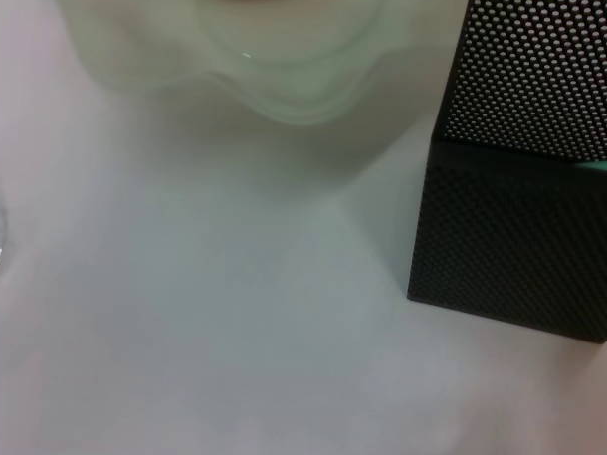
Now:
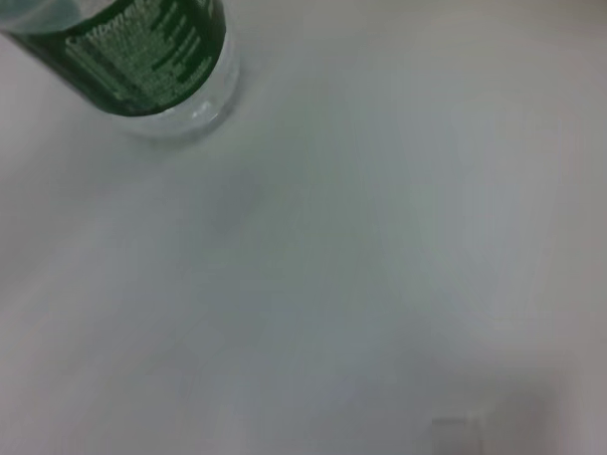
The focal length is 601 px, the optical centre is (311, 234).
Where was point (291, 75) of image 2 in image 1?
[52, 245]
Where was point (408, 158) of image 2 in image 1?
[152, 316]
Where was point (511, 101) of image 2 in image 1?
[242, 261]
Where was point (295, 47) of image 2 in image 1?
[58, 221]
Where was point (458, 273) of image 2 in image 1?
[190, 423]
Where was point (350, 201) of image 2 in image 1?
[97, 360]
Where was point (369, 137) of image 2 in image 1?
[119, 299]
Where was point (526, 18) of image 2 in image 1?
[255, 191]
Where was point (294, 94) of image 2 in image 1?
[54, 262]
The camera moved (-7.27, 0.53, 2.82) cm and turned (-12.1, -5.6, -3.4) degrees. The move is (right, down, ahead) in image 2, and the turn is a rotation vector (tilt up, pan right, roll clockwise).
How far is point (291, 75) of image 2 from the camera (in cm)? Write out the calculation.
Match in image 1: (52, 245)
Lens distortion: small
Corrected for the turn = (52, 245) rotated by (12.1, 5.6, 3.4) degrees = (118, 105)
Shift in x = 118 - 291 = -173 px
Pixels from centre = 118 - 311 = -193 px
Depth = (focal length * move right - pixels from centre * move ahead) / shift = (601 * (-7.27) - (-193) * 2.82) / (-173) = (-4369.27 - (-544.26)) / (-173) = -3825.01 / (-173) = 22.1 cm
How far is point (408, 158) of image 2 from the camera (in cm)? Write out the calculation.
Match in image 1: (152, 316)
Lens distortion: small
Corrected for the turn = (152, 316) rotated by (12.1, 5.6, 3.4) degrees = (214, 180)
Shift in x = 214 - 408 = -194 px
Pixels from centre = 214 - 311 = -97 px
Depth = (focal length * move right - pixels from centre * move ahead) / shift = (601 * (-7.27) - (-97) * 2.82) / (-194) = (-4369.27 - (-273.54)) / (-194) = -4095.73 / (-194) = 21.1 cm
